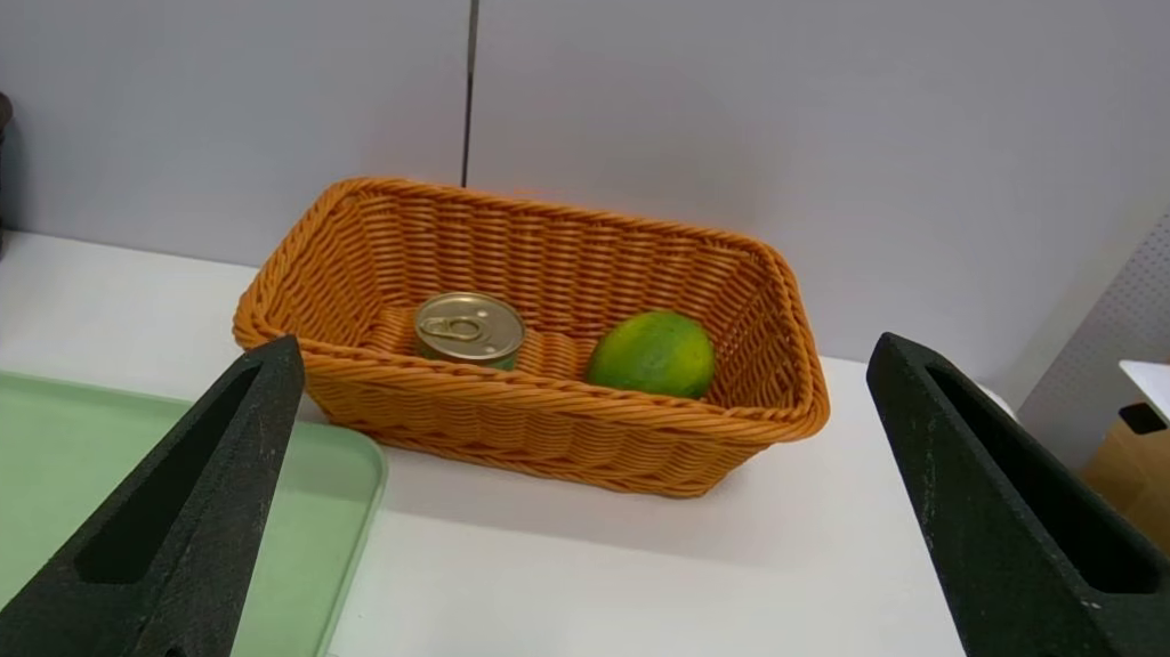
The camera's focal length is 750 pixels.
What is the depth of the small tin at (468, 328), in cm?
44.9
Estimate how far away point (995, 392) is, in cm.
56.5
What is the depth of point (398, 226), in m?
0.50
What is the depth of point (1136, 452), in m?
1.57
